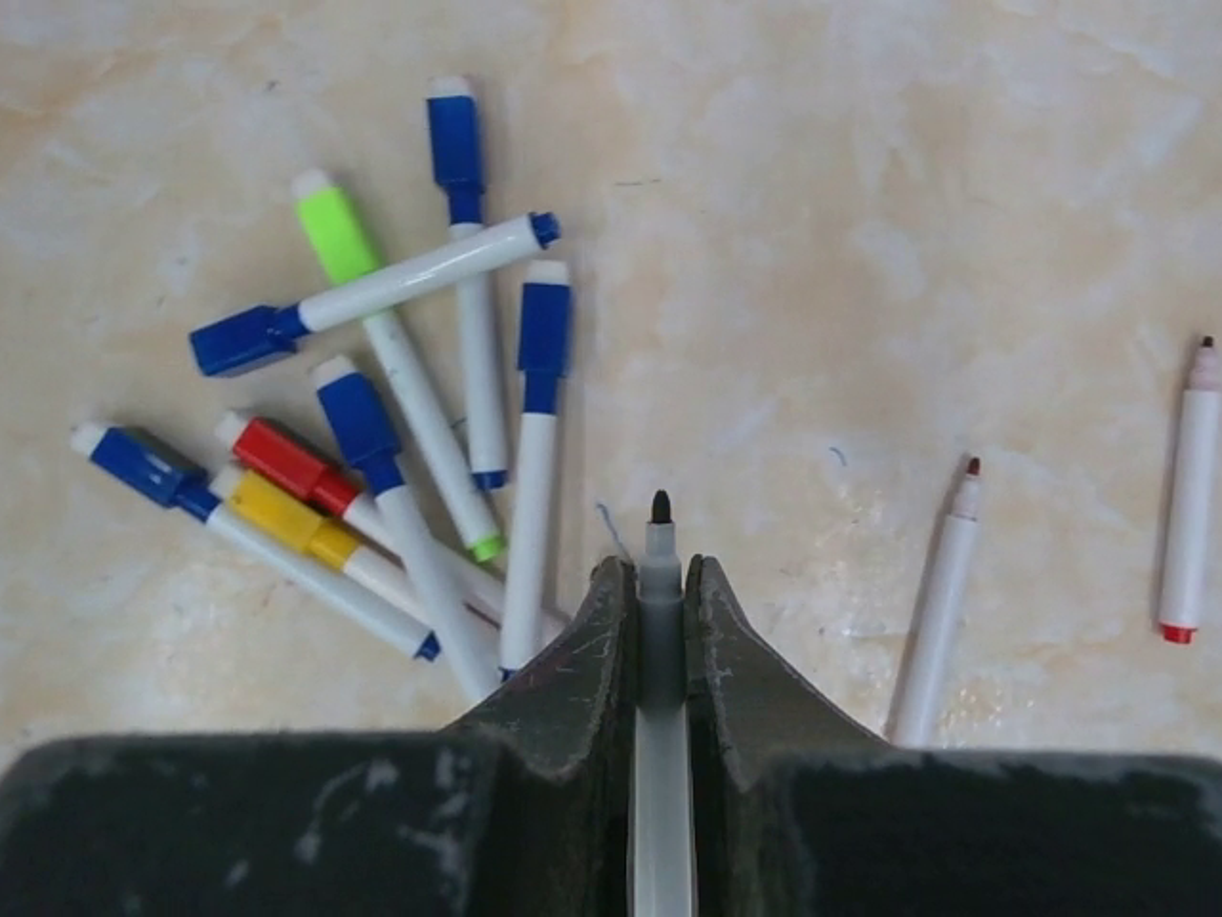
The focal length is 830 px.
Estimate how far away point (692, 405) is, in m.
0.23
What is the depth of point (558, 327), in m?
0.22
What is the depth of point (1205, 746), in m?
0.24
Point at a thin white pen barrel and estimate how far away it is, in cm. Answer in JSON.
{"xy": [480, 253], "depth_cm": 20.3}
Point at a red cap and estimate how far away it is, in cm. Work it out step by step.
Location: (272, 453)
Opposite edges: (240, 432), (352, 502)
Span in pixels = sqrt((352 - 240)**2 + (502 - 432)**2) = 132 px
Actual span ~ 3.4 cm
Distance = focal length * actual span / span in pixels = 830 * 3.4 / 132 = 21.4 cm
